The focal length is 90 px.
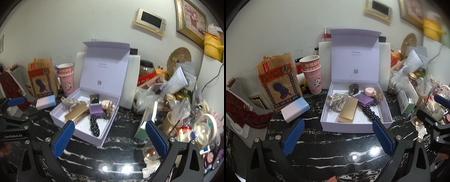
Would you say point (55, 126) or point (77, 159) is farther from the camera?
point (55, 126)

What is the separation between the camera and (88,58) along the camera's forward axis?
40.4 centimetres

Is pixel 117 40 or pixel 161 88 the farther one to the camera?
pixel 117 40

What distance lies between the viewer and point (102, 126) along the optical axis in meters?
0.317

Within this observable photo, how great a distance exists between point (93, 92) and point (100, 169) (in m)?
0.340

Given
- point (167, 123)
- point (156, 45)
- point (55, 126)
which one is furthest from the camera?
point (156, 45)

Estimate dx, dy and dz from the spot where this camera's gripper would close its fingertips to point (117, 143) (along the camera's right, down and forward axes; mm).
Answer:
(23, 128, 136)

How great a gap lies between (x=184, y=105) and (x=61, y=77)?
55.5cm

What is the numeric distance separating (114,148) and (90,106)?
20.8 centimetres

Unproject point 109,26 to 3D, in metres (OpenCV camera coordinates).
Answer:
(-0.007, -0.477, 0.453)

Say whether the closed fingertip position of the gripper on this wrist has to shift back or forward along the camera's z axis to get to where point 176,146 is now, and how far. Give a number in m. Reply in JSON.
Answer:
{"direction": "back", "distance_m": 0.078}

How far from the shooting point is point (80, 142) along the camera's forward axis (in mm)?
253

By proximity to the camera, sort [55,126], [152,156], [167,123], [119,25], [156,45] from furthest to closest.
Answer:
[156,45], [119,25], [55,126], [167,123], [152,156]

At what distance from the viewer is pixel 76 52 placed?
57.1 cm

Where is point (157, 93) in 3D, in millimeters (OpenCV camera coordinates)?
(250, -12, 411)

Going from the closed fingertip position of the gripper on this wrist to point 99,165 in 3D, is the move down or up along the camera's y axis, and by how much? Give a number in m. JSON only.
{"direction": "down", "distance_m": 0.171}

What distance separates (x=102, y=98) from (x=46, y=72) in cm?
32.8

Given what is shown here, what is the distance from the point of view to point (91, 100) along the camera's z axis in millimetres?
399

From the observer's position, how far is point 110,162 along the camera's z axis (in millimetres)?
204

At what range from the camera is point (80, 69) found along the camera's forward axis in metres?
0.430

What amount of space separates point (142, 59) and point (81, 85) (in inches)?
18.03

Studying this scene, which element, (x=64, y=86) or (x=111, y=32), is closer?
(x=64, y=86)

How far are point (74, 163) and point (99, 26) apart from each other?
2.438 feet

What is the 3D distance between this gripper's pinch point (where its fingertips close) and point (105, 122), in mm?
219

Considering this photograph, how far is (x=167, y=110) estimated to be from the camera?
1.132ft

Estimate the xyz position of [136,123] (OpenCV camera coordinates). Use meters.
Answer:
(0.110, 0.120, 0.341)

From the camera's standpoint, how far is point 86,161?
0.654ft
